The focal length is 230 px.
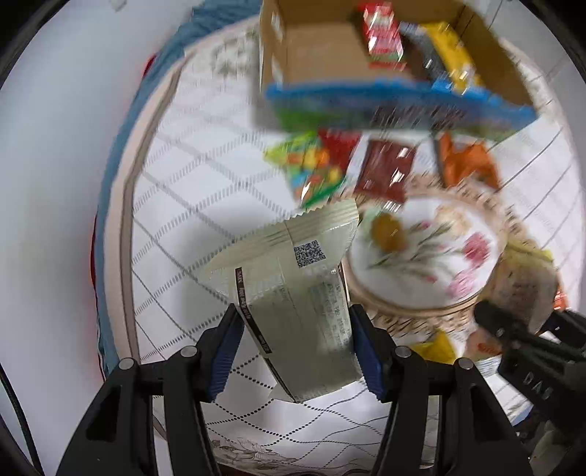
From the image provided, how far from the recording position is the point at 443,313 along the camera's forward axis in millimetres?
227

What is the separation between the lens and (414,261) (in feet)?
0.803

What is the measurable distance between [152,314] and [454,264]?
15.49 inches

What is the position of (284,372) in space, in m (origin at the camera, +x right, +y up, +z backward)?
(-0.004, -0.064, -0.101)

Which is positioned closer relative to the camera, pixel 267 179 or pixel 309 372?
pixel 309 372

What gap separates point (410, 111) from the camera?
0.221 metres

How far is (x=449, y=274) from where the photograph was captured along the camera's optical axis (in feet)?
0.769

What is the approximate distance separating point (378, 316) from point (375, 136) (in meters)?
0.228

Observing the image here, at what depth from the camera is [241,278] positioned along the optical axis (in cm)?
9.1

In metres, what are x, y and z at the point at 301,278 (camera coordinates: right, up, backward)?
(0.003, -0.013, -0.084)

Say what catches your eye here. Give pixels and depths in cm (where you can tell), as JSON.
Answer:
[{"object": "pale beige snack pouch", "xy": [293, 285], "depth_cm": 8.5}, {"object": "colourful candy bag", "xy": [311, 171], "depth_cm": 26.7}, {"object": "yellow pack", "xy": [436, 347], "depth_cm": 21.4}, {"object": "round table", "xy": [176, 190], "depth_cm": 26.2}, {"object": "cardboard box", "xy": [322, 47]}]

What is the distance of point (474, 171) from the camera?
22.2 centimetres

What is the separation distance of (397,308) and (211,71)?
454 mm

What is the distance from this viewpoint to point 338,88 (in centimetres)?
19.5

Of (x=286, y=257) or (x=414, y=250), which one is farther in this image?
(x=414, y=250)

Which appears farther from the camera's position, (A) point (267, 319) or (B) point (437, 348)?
(B) point (437, 348)

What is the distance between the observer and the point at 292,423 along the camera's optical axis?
21.0cm

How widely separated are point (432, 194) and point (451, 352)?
7.89 inches
